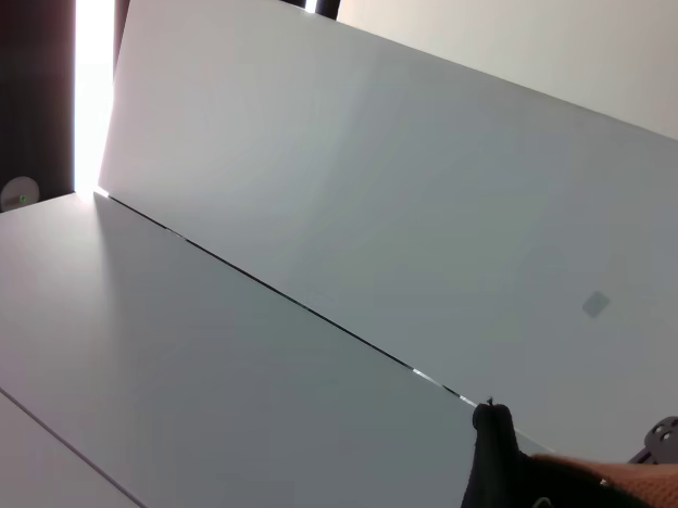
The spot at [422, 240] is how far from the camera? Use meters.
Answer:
approximately 0.801 m
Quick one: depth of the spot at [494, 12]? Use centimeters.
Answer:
approximately 128.1 cm
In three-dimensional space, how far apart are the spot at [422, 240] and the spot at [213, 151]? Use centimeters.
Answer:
approximately 32.6 cm
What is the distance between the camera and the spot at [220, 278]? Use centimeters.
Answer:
approximately 91.1 cm
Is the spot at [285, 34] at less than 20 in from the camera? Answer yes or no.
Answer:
no
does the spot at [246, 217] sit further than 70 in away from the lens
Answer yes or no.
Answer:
no
